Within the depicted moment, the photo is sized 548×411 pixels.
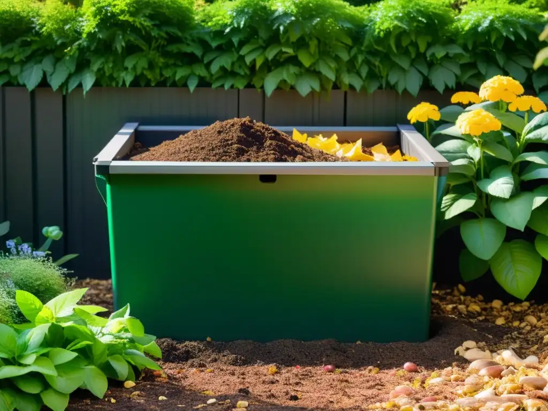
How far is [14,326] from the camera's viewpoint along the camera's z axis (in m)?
2.48

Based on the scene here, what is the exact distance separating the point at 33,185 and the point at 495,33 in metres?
2.83

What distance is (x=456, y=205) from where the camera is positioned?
344cm

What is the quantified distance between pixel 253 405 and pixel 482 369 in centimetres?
94

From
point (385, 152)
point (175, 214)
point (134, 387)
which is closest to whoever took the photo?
point (134, 387)

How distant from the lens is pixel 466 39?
3.95m

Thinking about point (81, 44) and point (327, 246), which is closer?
point (327, 246)

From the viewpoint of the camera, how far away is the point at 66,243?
423 centimetres

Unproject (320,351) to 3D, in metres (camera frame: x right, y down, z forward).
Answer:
(0.20, 0.61, 2.94)

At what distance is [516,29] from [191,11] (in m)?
1.84

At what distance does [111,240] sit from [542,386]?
1.80m

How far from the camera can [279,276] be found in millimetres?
3012

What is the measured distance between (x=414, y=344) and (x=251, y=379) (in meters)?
0.79

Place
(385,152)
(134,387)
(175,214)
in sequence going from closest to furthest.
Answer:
(134,387) → (175,214) → (385,152)

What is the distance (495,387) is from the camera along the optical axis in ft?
7.79

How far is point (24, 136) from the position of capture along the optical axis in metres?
4.17

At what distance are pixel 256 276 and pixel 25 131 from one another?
197 centimetres

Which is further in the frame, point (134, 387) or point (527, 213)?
point (527, 213)

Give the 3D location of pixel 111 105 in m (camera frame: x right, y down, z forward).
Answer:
(-0.97, -0.59, 4.14)

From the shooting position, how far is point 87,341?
2330 mm

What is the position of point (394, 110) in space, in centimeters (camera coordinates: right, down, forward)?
(71, -57, 415)

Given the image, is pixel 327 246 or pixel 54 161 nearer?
pixel 327 246

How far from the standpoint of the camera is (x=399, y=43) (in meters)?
3.98
